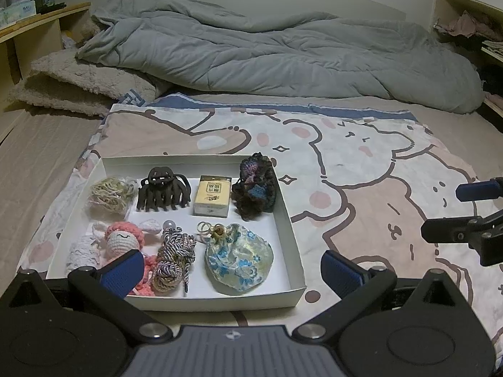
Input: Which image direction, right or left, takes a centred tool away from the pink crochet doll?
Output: Right
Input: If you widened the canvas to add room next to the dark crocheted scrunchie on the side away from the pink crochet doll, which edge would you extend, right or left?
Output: Right
